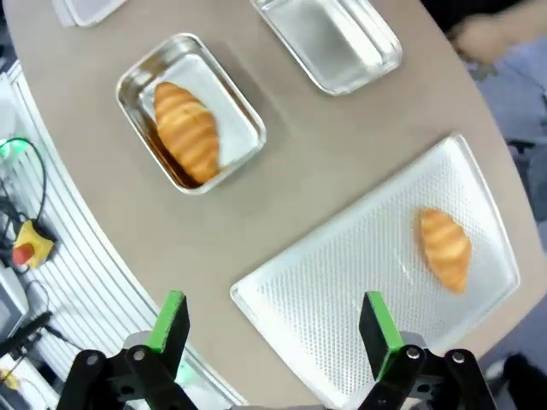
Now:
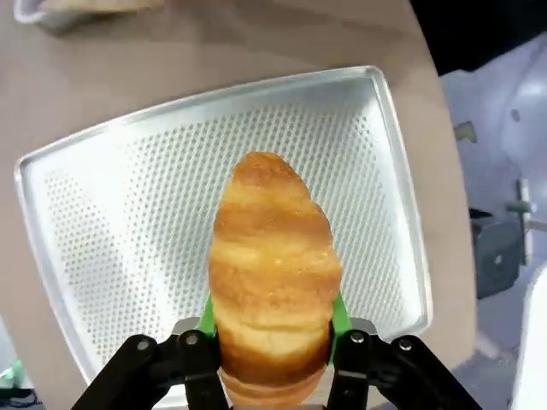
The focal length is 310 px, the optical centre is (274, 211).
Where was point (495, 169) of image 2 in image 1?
[522, 93]
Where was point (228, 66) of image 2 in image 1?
[366, 170]
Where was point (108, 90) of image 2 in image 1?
[284, 215]
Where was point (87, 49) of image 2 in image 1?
[245, 186]
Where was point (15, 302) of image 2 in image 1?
[250, 377]
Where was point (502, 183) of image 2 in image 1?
[531, 103]
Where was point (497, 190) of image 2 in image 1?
[529, 111]
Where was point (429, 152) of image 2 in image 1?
[498, 175]
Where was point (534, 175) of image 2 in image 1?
out of view
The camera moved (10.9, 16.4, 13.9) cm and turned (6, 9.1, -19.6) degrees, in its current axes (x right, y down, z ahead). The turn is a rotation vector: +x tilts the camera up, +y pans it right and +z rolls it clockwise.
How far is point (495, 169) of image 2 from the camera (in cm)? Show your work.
Match in image 1: (522, 93)
Lens distortion: too large to triangulate
Depth by eye ~ 129.1 cm
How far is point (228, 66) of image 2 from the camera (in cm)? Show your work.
Match in image 1: (366, 170)
Lens distortion: too large to triangulate
Depth by eye ~ 28.1 cm
